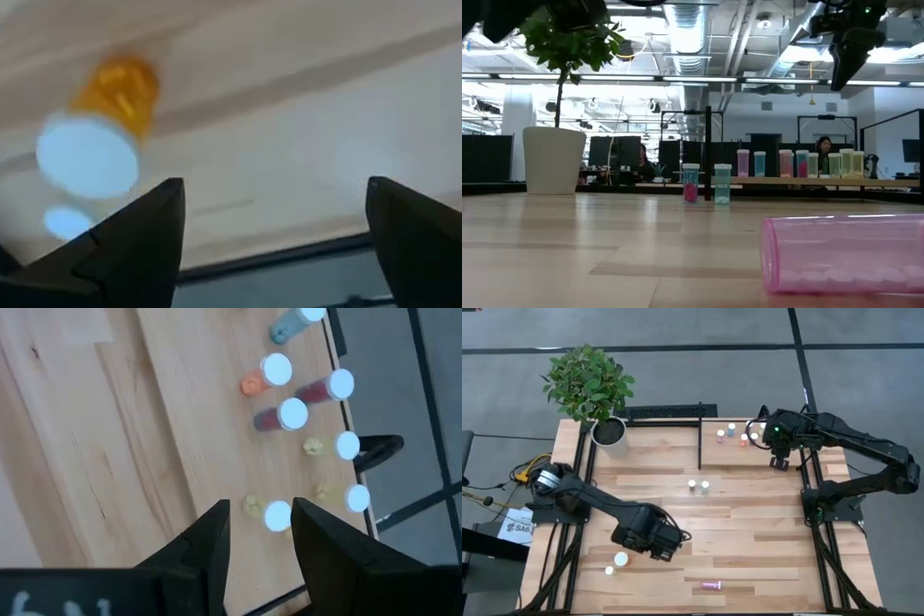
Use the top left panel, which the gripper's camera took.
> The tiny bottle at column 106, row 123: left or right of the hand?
left
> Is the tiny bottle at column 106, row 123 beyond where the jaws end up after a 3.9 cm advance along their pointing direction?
yep
